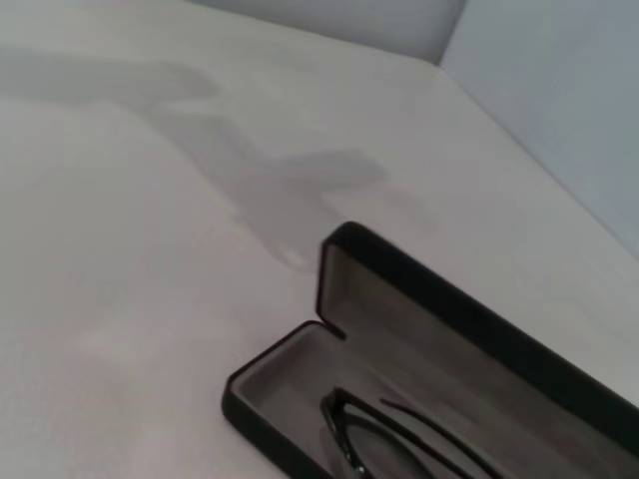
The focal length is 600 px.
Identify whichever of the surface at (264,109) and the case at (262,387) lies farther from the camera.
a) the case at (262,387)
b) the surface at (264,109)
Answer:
b)
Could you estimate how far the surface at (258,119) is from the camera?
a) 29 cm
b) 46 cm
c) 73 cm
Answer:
b)
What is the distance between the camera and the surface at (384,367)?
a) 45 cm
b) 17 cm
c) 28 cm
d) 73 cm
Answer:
c)
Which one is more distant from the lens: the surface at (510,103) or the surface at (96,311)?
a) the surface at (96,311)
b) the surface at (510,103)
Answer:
b)
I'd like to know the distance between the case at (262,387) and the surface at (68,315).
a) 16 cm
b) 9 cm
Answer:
b)
